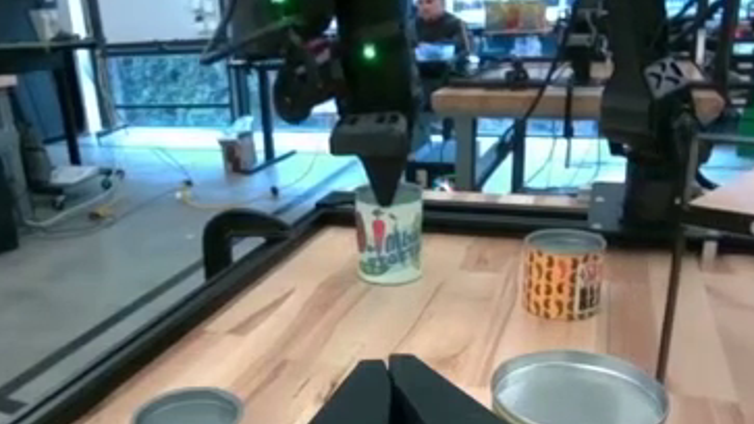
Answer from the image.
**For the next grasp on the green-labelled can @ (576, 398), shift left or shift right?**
Right.

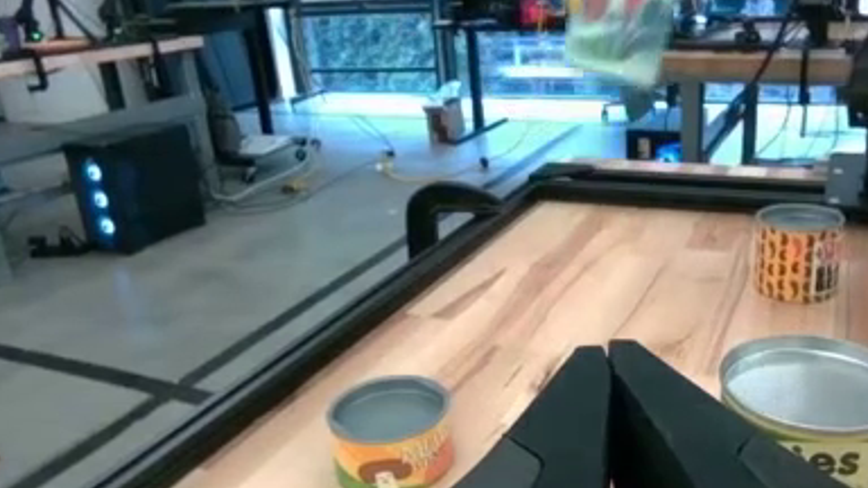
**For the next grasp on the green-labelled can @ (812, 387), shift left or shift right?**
Right.

